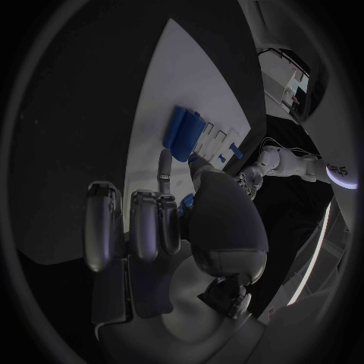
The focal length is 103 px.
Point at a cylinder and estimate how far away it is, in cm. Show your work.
Pixel: (182, 134)
Endpoints: (168, 126), (197, 141)
Size in the image = √((197 − 168)² + (141 − 126)²) = 33 px
Physical size ≈ 4.1 cm
Depth = focal length × physical size ÷ size in the image = 103 × 4.1 ÷ 33 = 12.8 cm
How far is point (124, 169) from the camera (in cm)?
13.6
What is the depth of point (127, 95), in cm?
8.2
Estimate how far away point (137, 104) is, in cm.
9.2
